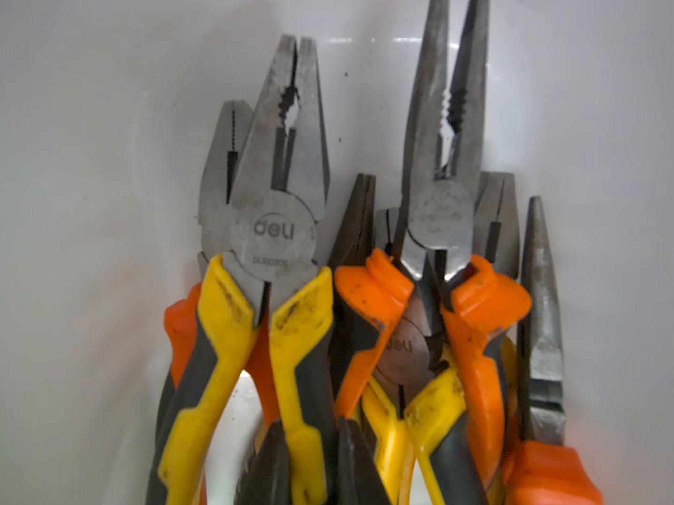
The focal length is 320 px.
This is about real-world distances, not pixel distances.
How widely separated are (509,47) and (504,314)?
8.1 centimetres

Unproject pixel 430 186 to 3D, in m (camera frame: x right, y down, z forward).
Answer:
(0.024, -0.016, 0.087)

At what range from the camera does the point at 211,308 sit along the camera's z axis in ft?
0.25

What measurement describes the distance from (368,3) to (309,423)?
112 millimetres

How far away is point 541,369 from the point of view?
0.11 metres

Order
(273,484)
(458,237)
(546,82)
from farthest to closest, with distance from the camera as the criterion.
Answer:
1. (546,82)
2. (458,237)
3. (273,484)

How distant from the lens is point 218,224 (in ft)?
0.28

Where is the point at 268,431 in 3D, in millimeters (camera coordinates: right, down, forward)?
(-16, 40, 74)

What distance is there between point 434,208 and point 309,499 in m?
0.07

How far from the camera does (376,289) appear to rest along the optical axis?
9.2cm

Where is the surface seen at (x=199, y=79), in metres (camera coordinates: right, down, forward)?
(-0.042, -0.049, 0.094)

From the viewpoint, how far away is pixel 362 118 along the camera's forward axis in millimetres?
106

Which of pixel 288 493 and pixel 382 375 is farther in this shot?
pixel 382 375

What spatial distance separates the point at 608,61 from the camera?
11.6 cm

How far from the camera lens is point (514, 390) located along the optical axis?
0.12 meters

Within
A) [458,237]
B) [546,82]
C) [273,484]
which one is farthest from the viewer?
[546,82]

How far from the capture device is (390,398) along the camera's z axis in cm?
11.1

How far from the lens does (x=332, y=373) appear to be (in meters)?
0.10

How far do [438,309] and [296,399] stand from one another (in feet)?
0.17

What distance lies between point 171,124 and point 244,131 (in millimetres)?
29

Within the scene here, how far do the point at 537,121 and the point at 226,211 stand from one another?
110 millimetres

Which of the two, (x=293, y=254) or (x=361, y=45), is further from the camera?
(x=361, y=45)
